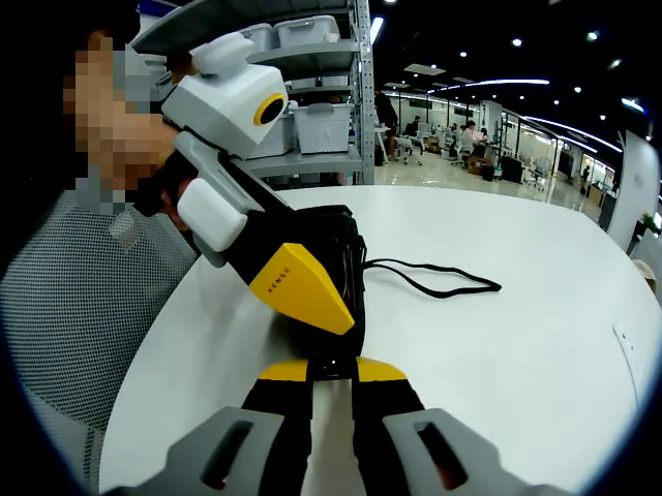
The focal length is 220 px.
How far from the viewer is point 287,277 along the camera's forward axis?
85 millimetres

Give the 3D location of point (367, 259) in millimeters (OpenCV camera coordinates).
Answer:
(36, 5, 242)

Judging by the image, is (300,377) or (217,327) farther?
(217,327)

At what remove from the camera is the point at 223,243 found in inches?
3.13

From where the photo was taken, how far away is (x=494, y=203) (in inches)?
15.58

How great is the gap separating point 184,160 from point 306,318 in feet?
0.32

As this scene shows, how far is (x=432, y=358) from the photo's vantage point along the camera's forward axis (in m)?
0.14

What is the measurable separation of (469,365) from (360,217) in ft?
0.83

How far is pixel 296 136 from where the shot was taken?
1.24m

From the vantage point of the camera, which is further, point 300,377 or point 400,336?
point 400,336

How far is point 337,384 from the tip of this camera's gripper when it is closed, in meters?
0.03

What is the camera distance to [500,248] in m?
0.25

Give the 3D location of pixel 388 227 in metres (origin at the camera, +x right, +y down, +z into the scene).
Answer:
(0.075, -0.039, 0.300)

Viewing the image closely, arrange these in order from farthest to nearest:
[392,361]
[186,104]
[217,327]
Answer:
[217,327] > [392,361] > [186,104]

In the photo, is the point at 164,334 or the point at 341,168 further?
the point at 341,168

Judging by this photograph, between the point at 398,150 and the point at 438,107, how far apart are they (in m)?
2.59

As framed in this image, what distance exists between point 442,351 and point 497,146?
18.288 feet

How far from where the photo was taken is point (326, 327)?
9.3 centimetres

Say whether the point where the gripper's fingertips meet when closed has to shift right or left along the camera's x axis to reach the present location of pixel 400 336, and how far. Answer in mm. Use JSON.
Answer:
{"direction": "right", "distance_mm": 47}

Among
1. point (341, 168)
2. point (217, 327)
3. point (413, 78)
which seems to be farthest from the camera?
point (413, 78)

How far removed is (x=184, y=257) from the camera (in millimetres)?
257

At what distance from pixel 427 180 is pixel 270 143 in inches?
116.43

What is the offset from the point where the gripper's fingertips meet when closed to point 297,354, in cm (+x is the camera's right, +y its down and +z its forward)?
(-3.2, 1.2, 2.4)

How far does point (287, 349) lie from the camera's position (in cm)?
15.3

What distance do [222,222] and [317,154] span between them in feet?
3.62

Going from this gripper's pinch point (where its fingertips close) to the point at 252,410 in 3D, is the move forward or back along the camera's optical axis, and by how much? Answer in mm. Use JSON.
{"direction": "back", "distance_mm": 67}

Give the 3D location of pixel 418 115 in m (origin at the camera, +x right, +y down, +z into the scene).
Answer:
(2.377, -4.030, 4.993)
